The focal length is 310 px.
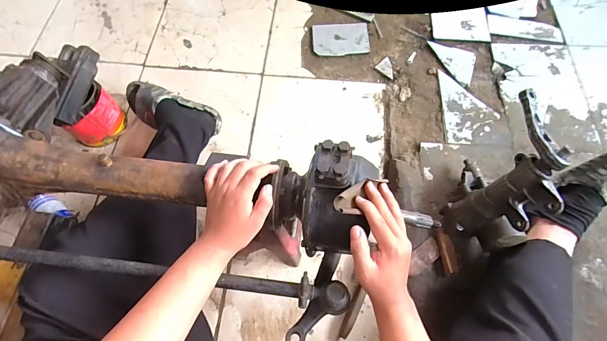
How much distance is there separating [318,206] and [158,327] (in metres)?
0.263

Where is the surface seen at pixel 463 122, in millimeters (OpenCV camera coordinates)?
(467, -139, 917)

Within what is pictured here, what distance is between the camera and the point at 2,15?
1112mm

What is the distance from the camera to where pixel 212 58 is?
104.5 centimetres

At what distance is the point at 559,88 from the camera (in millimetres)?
955

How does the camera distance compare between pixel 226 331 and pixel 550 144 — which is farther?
pixel 226 331

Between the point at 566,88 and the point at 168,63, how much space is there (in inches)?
49.32

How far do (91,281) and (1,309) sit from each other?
0.318m

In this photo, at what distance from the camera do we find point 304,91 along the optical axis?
3.246 ft

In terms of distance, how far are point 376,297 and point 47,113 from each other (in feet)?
2.543

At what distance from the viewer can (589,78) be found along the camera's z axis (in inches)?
37.63

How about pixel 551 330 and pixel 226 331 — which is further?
pixel 226 331

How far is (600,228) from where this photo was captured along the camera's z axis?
0.793m

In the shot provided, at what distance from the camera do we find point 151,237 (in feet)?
1.944

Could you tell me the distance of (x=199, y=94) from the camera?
99.6 cm

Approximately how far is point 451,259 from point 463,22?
78.8 centimetres

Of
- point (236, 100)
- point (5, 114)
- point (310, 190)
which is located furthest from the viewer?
point (236, 100)

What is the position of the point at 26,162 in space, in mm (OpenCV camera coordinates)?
(-473, -14, 537)

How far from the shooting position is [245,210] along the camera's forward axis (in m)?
0.472

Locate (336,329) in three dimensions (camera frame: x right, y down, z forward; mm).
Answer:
(79, 377, 746)

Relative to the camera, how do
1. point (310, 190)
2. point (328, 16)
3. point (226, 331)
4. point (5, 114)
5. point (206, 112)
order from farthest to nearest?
point (328, 16) → point (206, 112) → point (226, 331) → point (5, 114) → point (310, 190)

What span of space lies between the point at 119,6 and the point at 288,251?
1056 millimetres

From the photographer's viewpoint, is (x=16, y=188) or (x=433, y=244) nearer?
(x=16, y=188)
